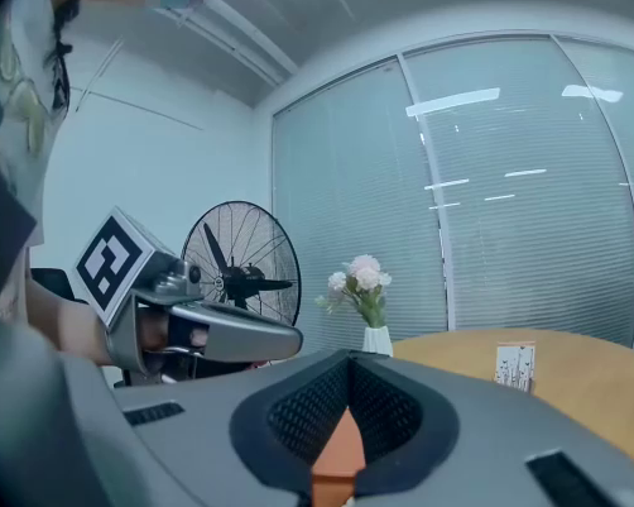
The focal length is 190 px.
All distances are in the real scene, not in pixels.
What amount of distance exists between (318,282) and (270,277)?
14.20 inches

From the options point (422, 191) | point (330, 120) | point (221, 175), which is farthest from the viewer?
point (221, 175)

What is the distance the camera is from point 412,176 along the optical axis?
83.5 centimetres

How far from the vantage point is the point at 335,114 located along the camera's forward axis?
1122 mm

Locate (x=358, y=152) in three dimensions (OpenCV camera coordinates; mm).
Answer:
(226, -593, 1018)

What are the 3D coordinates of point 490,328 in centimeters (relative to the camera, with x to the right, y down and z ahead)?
(75.9, 33.9, 60.5)

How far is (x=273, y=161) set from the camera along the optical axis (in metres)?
1.449

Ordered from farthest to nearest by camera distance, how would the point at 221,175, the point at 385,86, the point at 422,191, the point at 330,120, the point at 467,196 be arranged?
the point at 221,175 → the point at 330,120 → the point at 385,86 → the point at 422,191 → the point at 467,196

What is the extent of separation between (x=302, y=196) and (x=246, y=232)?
19.18 inches

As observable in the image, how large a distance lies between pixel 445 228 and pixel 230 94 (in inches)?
84.70

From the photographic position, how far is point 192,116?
1.213 meters

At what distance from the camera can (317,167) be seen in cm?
118.9

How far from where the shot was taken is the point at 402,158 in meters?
0.864

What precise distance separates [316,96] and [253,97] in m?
0.941

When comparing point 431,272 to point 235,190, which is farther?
point 235,190

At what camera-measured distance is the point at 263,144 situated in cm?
151.7

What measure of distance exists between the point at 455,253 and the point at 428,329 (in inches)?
15.12

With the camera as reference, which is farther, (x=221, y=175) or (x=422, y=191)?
(x=221, y=175)

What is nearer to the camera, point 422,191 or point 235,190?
point 422,191

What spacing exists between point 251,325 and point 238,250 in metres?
0.902

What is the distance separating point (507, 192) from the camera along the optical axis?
57.3 centimetres

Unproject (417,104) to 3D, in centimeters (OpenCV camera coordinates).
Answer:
(52.6, -83.7, 80.2)

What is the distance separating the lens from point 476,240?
0.662m
